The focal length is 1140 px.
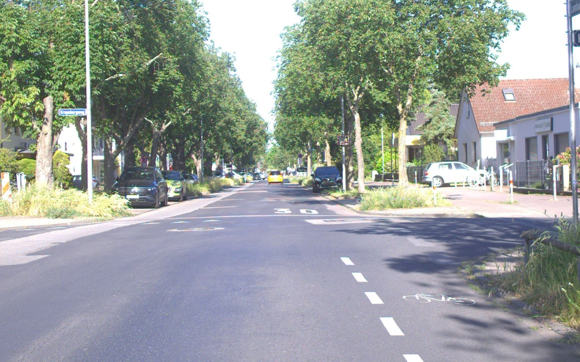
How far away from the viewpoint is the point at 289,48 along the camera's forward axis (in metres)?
61.6

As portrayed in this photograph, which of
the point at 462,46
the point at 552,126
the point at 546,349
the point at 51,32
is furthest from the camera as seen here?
the point at 552,126

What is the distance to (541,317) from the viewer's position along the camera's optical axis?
11.0 metres

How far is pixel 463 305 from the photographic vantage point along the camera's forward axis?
39.4ft

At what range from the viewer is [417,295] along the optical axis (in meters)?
12.5

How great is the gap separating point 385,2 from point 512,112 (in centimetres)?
3688

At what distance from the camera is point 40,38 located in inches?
1438

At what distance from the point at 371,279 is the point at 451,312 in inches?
113

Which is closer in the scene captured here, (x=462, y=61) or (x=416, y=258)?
(x=416, y=258)

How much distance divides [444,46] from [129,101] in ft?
76.7

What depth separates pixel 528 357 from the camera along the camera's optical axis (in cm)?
887

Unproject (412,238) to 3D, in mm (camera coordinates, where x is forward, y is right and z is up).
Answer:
(19645, 2104, -989)

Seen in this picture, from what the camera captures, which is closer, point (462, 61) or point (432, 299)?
point (432, 299)

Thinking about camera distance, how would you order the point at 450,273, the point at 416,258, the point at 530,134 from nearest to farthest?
the point at 450,273, the point at 416,258, the point at 530,134

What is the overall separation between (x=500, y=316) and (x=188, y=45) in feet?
143

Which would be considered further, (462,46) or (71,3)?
(71,3)

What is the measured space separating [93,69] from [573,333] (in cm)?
2943

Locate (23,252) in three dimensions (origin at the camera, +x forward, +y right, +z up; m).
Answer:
(18.99, -4.43, -1.19)

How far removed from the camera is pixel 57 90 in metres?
38.6

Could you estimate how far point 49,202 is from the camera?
33879mm

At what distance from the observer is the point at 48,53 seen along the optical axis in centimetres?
3777

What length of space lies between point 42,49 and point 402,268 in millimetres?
23985

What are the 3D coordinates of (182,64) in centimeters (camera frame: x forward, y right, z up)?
(4808, -453, 488)
